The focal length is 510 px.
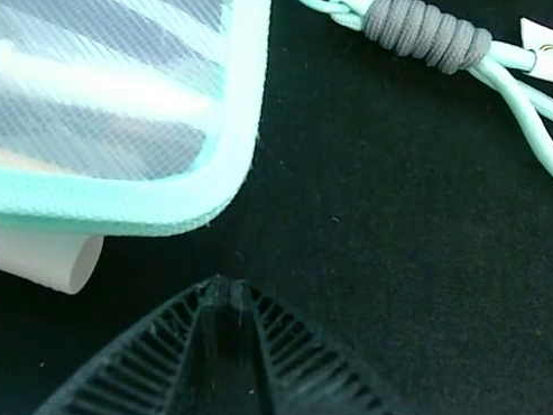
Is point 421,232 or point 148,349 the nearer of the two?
point 148,349

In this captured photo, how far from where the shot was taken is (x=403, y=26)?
19.7 cm

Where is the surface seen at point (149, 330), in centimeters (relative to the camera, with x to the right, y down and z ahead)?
(-2.8, 2.7, 11.1)

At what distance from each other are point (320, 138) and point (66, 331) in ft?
0.37

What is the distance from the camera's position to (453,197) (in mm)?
191

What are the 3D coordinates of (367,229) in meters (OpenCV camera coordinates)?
(0.033, 0.008, 0.186)

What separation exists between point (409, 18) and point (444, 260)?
9.2 cm

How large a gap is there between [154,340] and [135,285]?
0.07 m

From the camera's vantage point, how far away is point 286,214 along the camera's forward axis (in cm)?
18.7

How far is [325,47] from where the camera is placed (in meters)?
0.20

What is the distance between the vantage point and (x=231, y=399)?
0.538 ft

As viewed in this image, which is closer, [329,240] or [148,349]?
[148,349]

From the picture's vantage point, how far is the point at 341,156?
193 mm

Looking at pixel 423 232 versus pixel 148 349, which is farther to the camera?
pixel 423 232

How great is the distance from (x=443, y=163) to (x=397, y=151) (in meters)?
0.02

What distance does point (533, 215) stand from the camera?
0.636ft

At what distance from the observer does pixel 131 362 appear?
10.0 centimetres

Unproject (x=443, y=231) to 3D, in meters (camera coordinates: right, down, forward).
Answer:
(0.061, 0.009, 0.189)

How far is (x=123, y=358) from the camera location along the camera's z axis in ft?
0.33

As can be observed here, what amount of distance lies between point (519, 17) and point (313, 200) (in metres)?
0.12

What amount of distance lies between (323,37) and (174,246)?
102 millimetres
